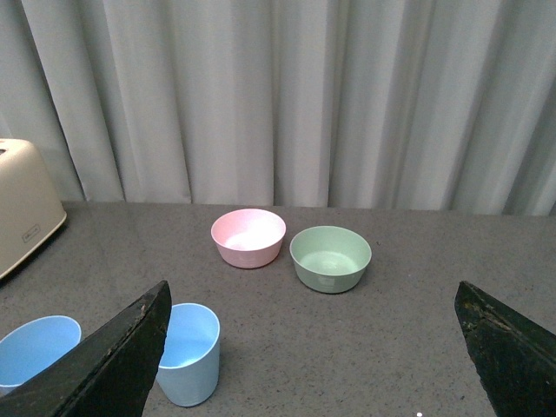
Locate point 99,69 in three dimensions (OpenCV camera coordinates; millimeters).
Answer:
(-317, -254, 607)

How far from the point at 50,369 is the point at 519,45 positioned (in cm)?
73.2

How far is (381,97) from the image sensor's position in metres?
0.615

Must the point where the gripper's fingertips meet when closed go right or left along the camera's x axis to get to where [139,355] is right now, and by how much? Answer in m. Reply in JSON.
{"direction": "left", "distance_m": 0.040}

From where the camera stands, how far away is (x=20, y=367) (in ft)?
1.126

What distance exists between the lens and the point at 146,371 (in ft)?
0.277

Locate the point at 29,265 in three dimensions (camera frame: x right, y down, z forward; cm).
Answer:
(-40.2, 8.5, 55.4)

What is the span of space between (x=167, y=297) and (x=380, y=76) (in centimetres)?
60.5

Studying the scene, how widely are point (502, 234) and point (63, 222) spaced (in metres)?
0.824

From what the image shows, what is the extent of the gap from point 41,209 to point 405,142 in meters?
0.672

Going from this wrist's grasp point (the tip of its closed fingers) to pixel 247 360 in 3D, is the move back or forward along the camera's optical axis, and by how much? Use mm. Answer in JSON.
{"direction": "forward", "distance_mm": 301}

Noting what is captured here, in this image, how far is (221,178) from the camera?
69.9 cm

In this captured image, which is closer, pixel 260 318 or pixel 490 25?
pixel 260 318

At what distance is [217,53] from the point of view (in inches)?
22.51

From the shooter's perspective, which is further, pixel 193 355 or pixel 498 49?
pixel 498 49

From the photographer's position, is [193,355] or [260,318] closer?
[193,355]

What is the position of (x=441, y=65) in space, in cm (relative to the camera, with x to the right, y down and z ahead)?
(28.3, -25.5, 59.4)

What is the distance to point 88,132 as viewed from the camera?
641mm

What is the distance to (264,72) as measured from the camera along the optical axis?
1.946 ft

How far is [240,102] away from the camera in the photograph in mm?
606

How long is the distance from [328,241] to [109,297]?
0.339m

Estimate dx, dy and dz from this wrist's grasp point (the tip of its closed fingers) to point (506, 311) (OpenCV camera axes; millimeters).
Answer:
(48, 2, -17)

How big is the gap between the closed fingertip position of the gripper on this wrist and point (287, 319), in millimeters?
373

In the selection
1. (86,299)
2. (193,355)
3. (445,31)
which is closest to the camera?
(193,355)

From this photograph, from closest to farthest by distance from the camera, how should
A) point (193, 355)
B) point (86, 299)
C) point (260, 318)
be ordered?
1. point (193, 355)
2. point (260, 318)
3. point (86, 299)

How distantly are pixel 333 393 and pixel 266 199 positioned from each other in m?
0.424

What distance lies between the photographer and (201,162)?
2.269 ft
